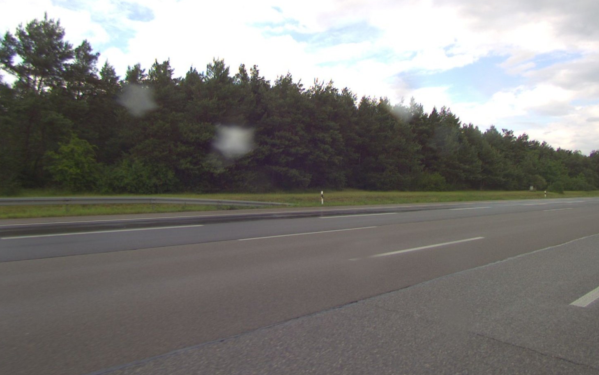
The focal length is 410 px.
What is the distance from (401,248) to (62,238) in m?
8.28

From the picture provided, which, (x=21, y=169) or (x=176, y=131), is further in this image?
(x=176, y=131)

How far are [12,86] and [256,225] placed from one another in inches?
1231

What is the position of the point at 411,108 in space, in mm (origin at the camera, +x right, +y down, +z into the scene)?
(19284, -13117, 71229)

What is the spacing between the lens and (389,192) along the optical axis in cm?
4629

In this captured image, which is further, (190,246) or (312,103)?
(312,103)

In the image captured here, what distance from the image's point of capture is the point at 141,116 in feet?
110

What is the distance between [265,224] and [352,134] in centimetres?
4132

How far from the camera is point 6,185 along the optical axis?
26.8 meters

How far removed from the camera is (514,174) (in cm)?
8009

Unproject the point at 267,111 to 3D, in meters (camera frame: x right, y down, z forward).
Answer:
(-3.32, -7.44, 41.29)

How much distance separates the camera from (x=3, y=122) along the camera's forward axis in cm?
2691

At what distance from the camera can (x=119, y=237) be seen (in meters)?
10.3

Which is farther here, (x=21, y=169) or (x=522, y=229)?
(x=21, y=169)

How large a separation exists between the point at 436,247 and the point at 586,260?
2807 mm

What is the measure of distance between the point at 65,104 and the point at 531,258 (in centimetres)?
3330

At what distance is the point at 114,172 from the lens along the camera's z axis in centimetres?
3129

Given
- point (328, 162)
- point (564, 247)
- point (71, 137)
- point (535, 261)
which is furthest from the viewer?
point (328, 162)

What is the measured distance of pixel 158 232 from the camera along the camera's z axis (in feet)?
38.3

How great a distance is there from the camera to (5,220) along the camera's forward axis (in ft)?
47.6

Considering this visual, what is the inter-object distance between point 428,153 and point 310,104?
29.4 m

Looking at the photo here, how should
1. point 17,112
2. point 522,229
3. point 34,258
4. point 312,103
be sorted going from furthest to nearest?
point 312,103, point 17,112, point 522,229, point 34,258

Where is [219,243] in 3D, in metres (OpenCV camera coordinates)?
(-1.93, 1.30, 9.74)
